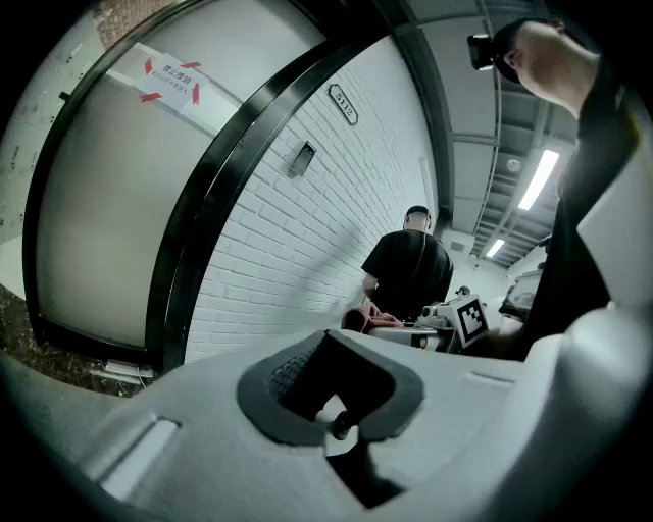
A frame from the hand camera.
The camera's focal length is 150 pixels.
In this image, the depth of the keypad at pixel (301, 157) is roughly 0.588 m.
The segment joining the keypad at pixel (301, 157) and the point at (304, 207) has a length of 0.228 m.
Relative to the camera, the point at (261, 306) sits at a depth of 0.715 m.
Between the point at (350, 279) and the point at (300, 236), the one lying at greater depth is the point at (350, 279).
